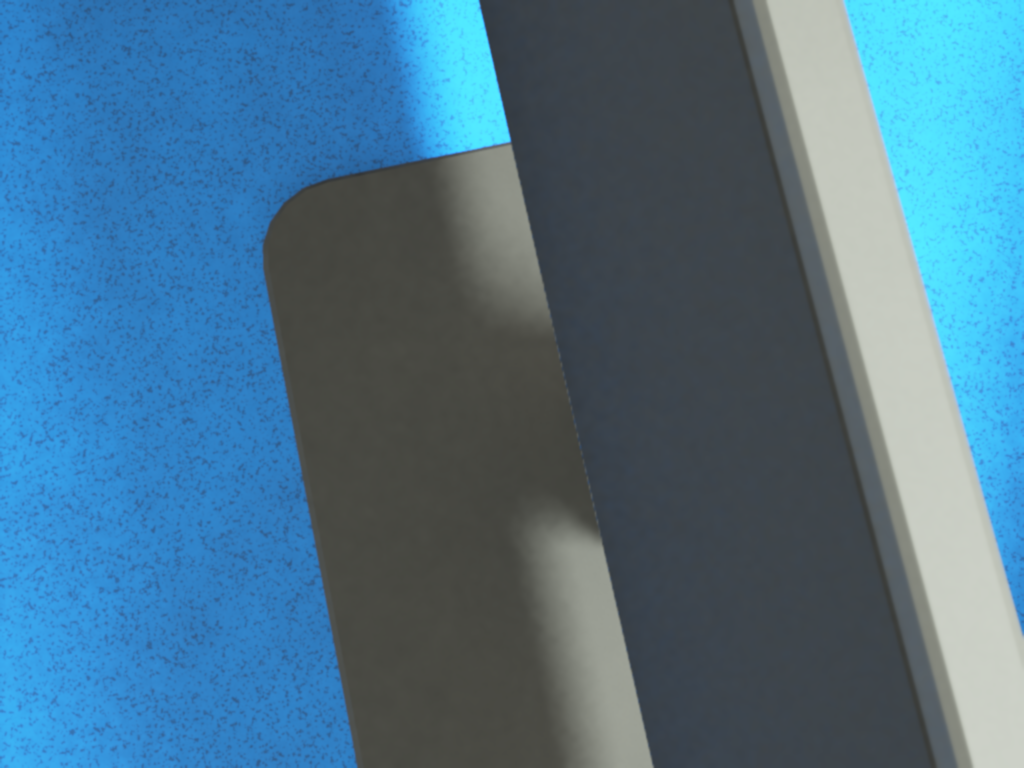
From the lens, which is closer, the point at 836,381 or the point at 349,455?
the point at 836,381

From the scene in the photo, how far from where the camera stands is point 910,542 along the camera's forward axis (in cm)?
16.1

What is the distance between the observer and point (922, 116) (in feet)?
2.070

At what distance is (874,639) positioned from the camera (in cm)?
17.7

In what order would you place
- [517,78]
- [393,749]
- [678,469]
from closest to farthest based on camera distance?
[678,469] < [517,78] < [393,749]

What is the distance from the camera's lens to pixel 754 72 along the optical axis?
0.591 feet

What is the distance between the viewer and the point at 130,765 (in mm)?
582

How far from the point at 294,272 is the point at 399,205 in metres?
0.040

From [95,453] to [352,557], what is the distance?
0.295ft

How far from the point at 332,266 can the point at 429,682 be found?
0.134m

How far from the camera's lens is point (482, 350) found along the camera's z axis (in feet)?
1.977

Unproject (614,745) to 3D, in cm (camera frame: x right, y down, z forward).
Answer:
(3.0, 10.7, 57.1)

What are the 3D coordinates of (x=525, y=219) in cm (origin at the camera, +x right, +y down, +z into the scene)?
(0.4, -5.2, 61.3)

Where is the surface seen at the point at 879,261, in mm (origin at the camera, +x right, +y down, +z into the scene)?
(32, -11, 167)

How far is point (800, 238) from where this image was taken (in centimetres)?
17.5

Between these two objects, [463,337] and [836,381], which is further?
[463,337]

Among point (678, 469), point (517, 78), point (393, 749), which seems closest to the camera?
point (678, 469)

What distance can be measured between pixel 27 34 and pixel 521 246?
182 mm

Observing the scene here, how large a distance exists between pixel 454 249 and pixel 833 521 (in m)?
0.433

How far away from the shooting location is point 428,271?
0.610 meters

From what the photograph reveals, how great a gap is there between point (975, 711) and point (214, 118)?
51.0cm

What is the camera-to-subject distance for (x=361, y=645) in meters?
0.580

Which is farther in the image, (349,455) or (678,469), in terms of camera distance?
(349,455)
